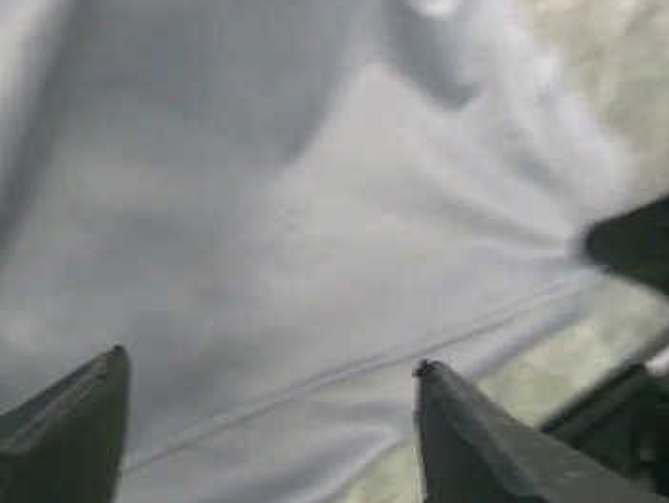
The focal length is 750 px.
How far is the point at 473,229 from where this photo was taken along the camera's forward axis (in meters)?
0.379

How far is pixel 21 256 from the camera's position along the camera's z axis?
266mm

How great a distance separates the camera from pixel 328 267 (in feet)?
1.088

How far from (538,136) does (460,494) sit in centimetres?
33.4

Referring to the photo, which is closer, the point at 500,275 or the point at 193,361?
the point at 193,361

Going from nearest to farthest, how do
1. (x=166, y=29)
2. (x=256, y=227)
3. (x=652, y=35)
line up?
1. (x=166, y=29)
2. (x=256, y=227)
3. (x=652, y=35)

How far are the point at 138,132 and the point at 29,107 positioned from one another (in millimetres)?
67

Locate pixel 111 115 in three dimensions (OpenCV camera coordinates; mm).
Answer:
(-73, -44, 242)

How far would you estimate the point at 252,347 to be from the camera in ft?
1.007

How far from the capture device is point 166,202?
0.949ft

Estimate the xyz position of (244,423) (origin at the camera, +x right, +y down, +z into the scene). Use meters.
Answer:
(-0.037, 0.070, 0.301)

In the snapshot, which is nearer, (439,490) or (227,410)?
(439,490)

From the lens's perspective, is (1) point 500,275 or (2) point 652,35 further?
(2) point 652,35

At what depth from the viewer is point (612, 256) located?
0.326m

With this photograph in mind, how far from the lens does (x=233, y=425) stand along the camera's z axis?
298 millimetres

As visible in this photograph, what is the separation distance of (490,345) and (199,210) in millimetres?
167

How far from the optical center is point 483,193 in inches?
15.16

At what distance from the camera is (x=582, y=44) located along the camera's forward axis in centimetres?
45.1

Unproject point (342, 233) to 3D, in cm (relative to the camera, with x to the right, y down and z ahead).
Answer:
(0.3, -0.8, 33.7)

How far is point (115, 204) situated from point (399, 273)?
139 mm

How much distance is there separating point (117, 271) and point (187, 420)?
0.064m

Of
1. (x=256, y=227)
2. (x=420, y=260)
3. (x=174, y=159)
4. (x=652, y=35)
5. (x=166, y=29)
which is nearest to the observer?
(x=166, y=29)

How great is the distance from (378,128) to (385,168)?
0.019 meters
